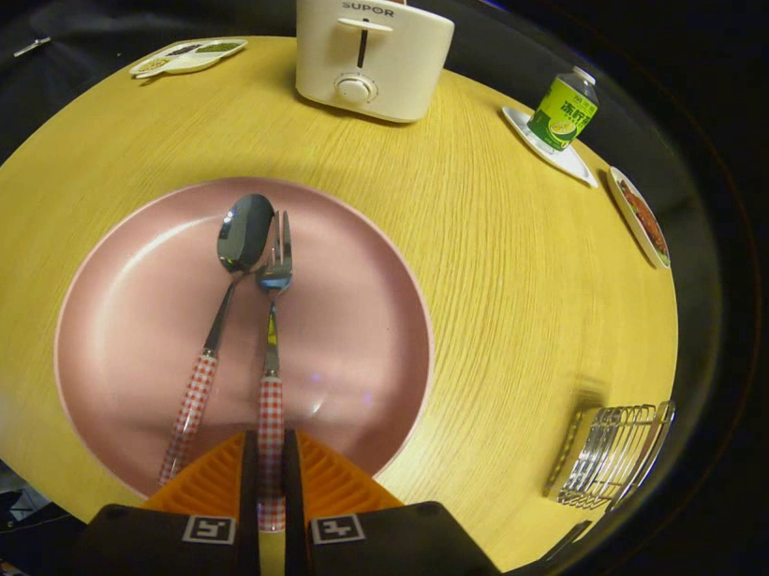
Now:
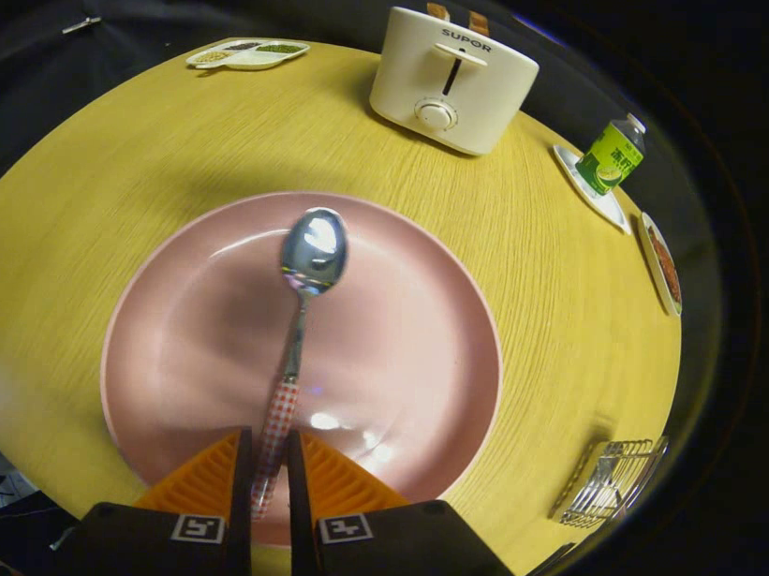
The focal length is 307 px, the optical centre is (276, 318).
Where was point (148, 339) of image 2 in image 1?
[93, 332]
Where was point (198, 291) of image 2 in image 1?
[132, 286]
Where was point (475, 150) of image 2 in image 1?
[404, 117]
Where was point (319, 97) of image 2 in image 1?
[251, 90]
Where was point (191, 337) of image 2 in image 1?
[129, 327]
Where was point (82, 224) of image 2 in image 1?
[40, 239]
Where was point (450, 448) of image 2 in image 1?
[389, 417]
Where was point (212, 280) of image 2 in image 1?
[143, 274]
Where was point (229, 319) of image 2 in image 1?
[160, 307]
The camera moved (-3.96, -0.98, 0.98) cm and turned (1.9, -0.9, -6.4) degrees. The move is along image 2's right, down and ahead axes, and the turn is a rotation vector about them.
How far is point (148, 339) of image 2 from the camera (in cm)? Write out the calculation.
In image 1: (93, 332)
Lens distortion: too large to triangulate
Estimated depth ≈ 15.1 cm
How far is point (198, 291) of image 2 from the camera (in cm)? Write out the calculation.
In image 1: (132, 286)
Lens distortion: too large to triangulate
Estimated depth ≈ 16.5 cm
